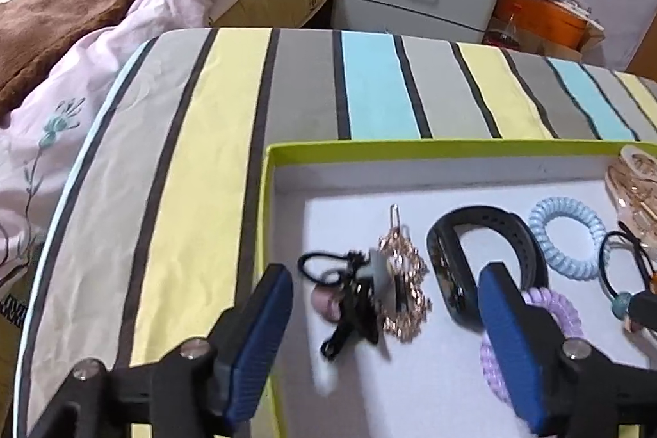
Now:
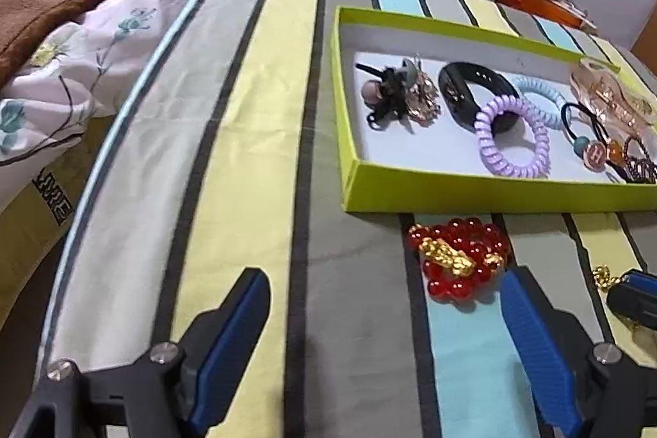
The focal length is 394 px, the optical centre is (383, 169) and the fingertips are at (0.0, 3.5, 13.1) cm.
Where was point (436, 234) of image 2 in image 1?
out of view
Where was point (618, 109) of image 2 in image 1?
out of view
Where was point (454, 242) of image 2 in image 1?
out of view
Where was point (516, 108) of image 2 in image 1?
[539, 282]
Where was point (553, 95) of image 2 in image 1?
[586, 217]
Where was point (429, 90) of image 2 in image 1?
[413, 274]
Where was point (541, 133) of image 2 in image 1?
[572, 307]
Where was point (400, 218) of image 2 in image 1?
out of view
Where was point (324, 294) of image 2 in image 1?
out of view
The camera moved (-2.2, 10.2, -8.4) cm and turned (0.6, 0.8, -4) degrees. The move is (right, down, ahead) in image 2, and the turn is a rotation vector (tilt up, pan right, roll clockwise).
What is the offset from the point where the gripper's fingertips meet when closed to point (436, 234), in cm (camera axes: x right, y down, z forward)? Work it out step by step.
In image 1: out of view, so can't triangulate
Depth ~ 18.0 cm
Right of the camera = (x - centre x) * depth / focal length = (436 - 383) * 18.0 / 394 = 2.4 cm
Down from the camera = (y - centre y) * depth / focal length = (234 - 169) * 18.0 / 394 = 3.0 cm
Offset = (right, down, depth) - fingertips = (2.4, 3.0, 18.0) - (0.0, 3.5, 13.1) = (2.4, -0.5, 4.9) cm
Between the fingers? no
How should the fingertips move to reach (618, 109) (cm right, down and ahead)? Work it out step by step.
In image 1: out of view, so can't triangulate
Depth ~ 27.9 cm
Right of the camera ~ 19.2 cm
Down from the camera ~ -4.9 cm
Offset = (right, down, depth) - fingertips = (19.2, -4.9, 27.9) - (0.0, 3.5, 13.1) = (19.2, -8.4, 14.8) cm
Between the fingers? no
